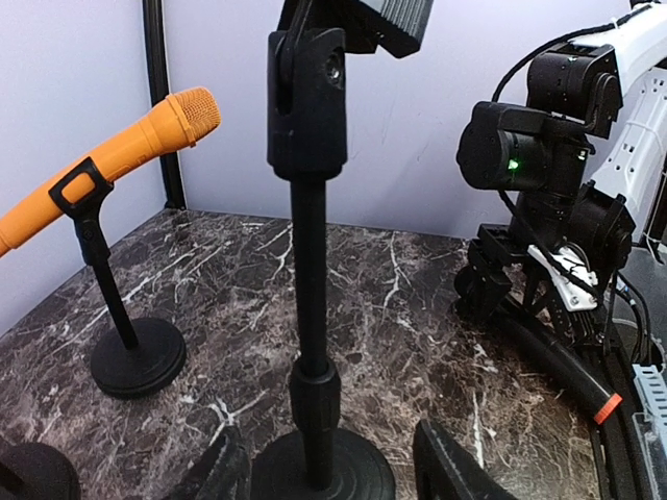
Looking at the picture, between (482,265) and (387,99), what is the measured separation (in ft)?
1.177

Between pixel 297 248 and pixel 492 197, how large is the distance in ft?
1.876

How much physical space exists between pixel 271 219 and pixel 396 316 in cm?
32.4

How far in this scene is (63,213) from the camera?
0.235m

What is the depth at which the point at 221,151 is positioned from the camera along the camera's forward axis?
70.1 cm

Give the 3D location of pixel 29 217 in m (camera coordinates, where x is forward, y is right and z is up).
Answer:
(0.217, -0.235, 0.028)

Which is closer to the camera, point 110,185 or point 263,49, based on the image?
point 110,185

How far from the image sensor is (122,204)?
2.036ft

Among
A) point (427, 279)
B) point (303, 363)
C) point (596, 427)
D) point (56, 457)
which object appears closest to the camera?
point (303, 363)

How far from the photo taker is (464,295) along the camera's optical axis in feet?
1.308

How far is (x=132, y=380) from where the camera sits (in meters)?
0.297

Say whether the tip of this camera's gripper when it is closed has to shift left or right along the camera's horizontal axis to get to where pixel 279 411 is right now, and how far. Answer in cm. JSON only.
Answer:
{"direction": "left", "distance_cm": 4.2}

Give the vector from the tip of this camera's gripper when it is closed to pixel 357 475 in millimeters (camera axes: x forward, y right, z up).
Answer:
(131, 22, -107)

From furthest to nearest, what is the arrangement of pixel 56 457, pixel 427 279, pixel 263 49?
pixel 263 49, pixel 427 279, pixel 56 457

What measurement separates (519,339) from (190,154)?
2.314ft

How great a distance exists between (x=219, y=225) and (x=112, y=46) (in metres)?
0.410

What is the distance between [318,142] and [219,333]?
1.100 ft

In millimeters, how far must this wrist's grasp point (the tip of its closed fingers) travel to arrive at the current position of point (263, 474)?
182

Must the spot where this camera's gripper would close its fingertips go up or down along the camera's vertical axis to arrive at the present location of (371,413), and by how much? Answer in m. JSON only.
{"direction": "down", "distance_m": 0.087}

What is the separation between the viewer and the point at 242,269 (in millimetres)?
498

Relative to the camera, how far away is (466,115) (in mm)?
536

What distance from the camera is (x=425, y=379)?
0.320m

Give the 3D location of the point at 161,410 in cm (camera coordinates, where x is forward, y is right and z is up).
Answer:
(28.8, -15.3, -14.8)

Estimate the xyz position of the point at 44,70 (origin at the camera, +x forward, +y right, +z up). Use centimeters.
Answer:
(38.7, -43.7, 28.3)

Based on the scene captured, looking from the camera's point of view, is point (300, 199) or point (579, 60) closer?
point (300, 199)

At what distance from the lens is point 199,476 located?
64 mm

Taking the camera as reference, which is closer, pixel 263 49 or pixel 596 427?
pixel 596 427
